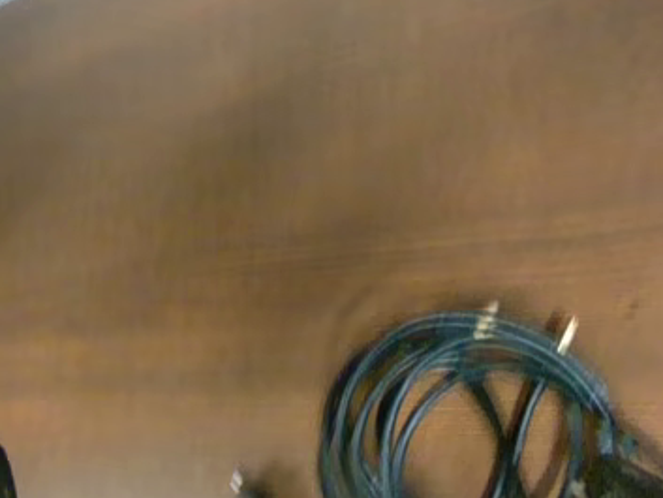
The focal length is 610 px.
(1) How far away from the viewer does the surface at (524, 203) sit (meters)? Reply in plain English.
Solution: About 0.366 metres.
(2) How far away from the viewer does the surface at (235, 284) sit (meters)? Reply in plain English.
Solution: About 0.435 metres.
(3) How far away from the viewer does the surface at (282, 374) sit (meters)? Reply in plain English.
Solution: About 0.394 metres.
